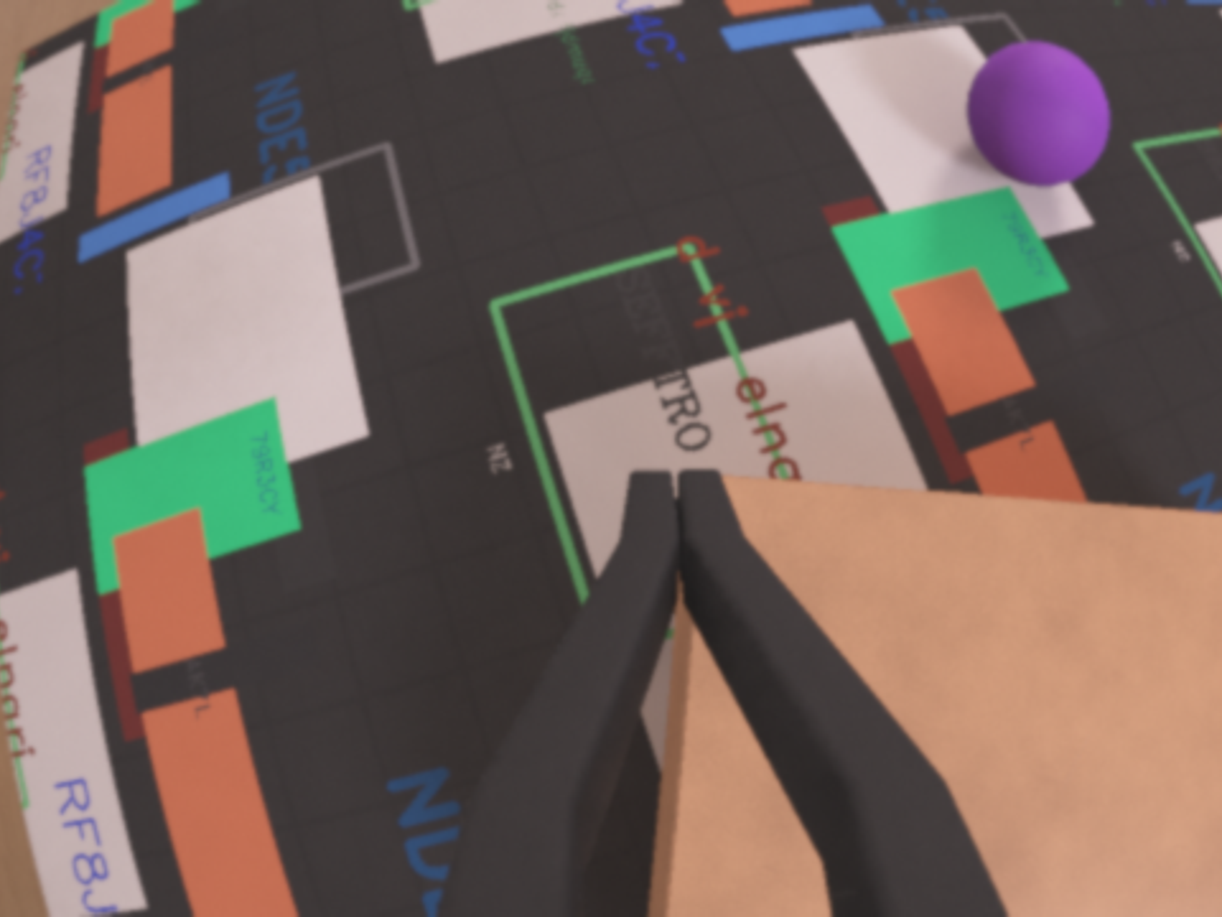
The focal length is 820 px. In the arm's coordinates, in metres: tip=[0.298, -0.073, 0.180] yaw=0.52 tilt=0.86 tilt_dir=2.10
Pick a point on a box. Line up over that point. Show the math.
Box: pixel (1055, 701)
Going straight down, the gripper lands at: (652, 607)
Error right in the picture ≈ 0.104 m
Error up in the picture ≈ -0.042 m
Picture right, in the arm's axes = (cos(yaw), sin(yaw)) = (cos(0.52), sin(0.52)) = (0.868, 0.497)
Picture up, in the arm's axes = (-sin(yaw), cos(yaw)) = (-0.497, 0.868)
Move = error right * picture right + error up * picture up = 0.104 * (0.868, 0.497) + (-0.042) * (-0.497, 0.868) = (0.111, 0.015) m
Goal = tip + move = (0.298, -0.073) + (0.111, 0.015) = (0.409, -0.058) m
Length of the move = sqrt(0.111^2 + 0.015^2) = 0.112 m
Lined up before the move (within 0.02 m)? 0.112 >= 0.02, so no
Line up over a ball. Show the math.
Ball: pixel (1037, 115)
Going straight down, the gripper lands at: (652, 607)
Error right in the picture ≈ 0.165 m
Error up in the picture ≈ 0.181 m
Picture right, in the arm's axes = (cos(yaw), sin(yaw)) = (cos(0.52), sin(0.52)) = (0.868, 0.497)
Picture up, in the arm's axes = (-sin(yaw), cos(yaw)) = (-0.497, 0.868)
Move = error right * picture right + error up * picture up = 0.165 * (0.868, 0.497) + 0.181 * (-0.497, 0.868) = (0.053, 0.239) m
Goal = tip + move = (0.298, -0.073) + (0.053, 0.239) = (0.351, 0.166) m
Length of the move = sqrt(0.053^2 + 0.239^2) = 0.245 m
Lined up before the move (within 0.02 m)? 0.245 >= 0.02, so no
